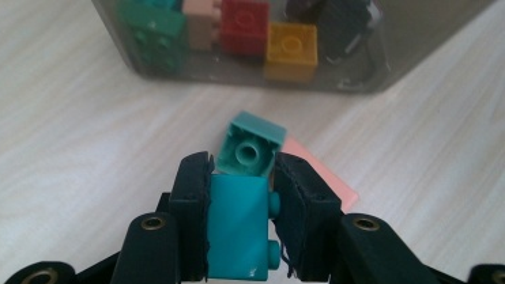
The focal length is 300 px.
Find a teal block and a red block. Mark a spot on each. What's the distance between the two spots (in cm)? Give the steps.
Teal block: at (242, 254), depth ≈ 9.0 cm
Red block: at (242, 37), depth ≈ 16.1 cm
Difference across the image ≈ 9.7 cm
Depth difference = 16.1 − 9.0 = 7.1 cm
Total distance = √(difference across the image² + depth difference²) = √(9.7² + 7.1²) = 12.0 cm
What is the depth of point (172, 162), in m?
0.189
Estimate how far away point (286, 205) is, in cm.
9.2
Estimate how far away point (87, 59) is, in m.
0.218
